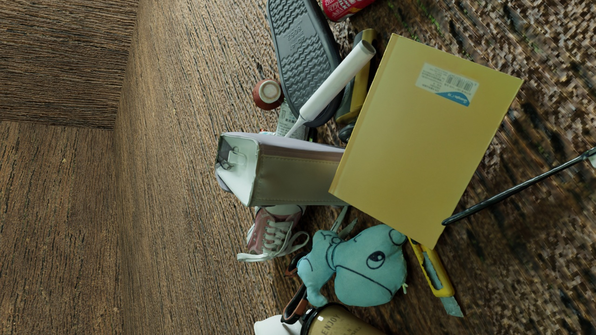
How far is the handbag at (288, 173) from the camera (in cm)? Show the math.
Edge pixels: (214, 165), (338, 165)
True size parallel to the image plane: about 17.6 cm
Apparent size = 338 - 214 = 124 px
Focal length: about 430 px
Distance from the camera = focal length * true size / apparent size = 430 * 17.6 / 124 = 61.0 cm
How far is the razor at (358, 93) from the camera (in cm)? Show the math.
Edge pixels: (370, 28), (343, 142)
True size parallel to the image plane: about 16.8 cm
Apparent size = sqrt((370 - 343)^2 + (142 - 28)^2) = 117 px
Distance from the camera = focal length * true size / apparent size = 430 * 16.8 / 117 = 61.7 cm
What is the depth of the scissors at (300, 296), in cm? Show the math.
Edge pixels: (348, 205), (281, 321)
True size parallel to the image plane: about 21.1 cm
Apparent size = sqrt((348 - 281)^2 + (321 - 205)^2) = 134 px
Distance from the camera = focal length * true size / apparent size = 430 * 21.1 / 134 = 67.7 cm
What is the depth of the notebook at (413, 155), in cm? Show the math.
Edge pixels: (458, 57), (372, 216)
True size parallel to the image plane: about 20.4 cm
Apparent size = sqrt((458 - 372)^2 + (216 - 57)^2) = 181 px
Distance from the camera = focal length * true size / apparent size = 430 * 20.4 / 181 = 48.5 cm
